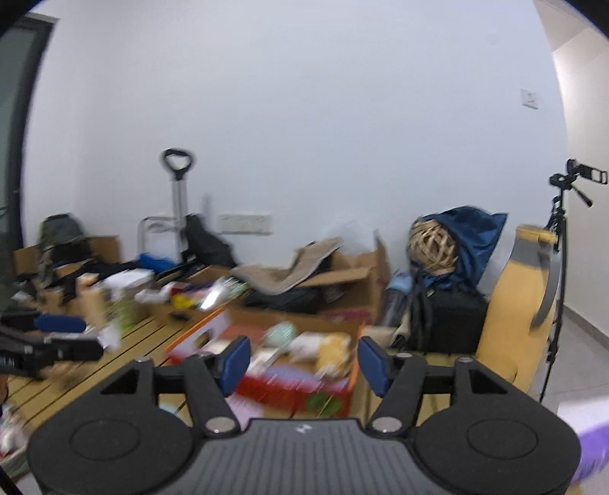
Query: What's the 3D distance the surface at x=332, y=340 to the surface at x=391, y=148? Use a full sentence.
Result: The surface at x=332, y=340 and the surface at x=391, y=148 sit about 82.8 centimeters from each other.
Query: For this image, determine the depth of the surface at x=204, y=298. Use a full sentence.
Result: From the viewpoint of this photo, the surface at x=204, y=298 is 65.3 centimeters away.
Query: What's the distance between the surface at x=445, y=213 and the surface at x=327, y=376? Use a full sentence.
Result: In the real scene, the surface at x=445, y=213 and the surface at x=327, y=376 are separated by 75.6 centimeters, point to point.
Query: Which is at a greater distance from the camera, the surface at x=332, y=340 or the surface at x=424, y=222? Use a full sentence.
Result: Ranking the surface at x=332, y=340 and the surface at x=424, y=222 by depth, the farther comes out as the surface at x=424, y=222.
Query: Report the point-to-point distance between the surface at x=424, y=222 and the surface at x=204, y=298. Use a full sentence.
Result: distance from the surface at x=424, y=222 to the surface at x=204, y=298 is roughly 77.2 centimeters
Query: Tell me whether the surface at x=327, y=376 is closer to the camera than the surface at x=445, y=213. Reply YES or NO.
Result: YES.
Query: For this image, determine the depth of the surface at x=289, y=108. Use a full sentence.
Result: From the lens, the surface at x=289, y=108 is about 104.1 centimeters away.
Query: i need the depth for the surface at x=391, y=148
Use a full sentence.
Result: The z-distance from the camera to the surface at x=391, y=148 is 100.1 centimeters.
